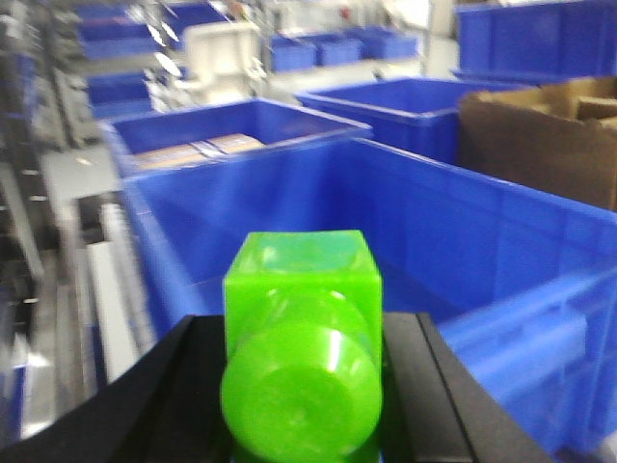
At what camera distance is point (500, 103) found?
68.2cm

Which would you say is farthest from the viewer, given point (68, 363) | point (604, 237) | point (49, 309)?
point (49, 309)

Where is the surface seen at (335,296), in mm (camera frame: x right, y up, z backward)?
(7, -16, -89)

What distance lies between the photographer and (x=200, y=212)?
59.5cm

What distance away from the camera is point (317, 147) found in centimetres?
64.6

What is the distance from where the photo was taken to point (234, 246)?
632mm

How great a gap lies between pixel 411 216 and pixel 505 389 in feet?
1.045

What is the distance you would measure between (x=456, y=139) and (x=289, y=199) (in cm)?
30.7

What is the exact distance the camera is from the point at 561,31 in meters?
0.937

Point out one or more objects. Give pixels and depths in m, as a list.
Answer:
- green block [301, 285]: 0.089 m
- cardboard box [540, 135]: 0.627 m
- blue bin [463, 222]: 0.497 m

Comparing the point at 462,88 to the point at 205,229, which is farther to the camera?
the point at 462,88

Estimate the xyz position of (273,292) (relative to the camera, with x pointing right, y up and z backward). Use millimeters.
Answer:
(-5, -15, -89)

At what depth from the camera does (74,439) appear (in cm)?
6.8

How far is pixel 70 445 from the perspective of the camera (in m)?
0.067

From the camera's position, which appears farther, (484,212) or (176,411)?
(484,212)

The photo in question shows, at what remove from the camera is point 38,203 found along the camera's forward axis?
82.0 cm

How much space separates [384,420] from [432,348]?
0.68 inches

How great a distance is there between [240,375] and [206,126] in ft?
3.229
